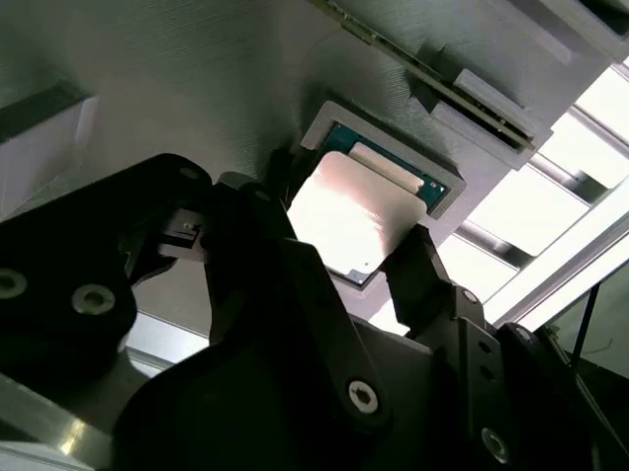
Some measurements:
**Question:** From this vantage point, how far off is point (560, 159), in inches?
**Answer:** 5.9 inches, roughly.

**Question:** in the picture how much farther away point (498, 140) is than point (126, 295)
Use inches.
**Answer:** About 1.8 inches.

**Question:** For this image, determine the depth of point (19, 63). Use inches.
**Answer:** About 5.0 inches.

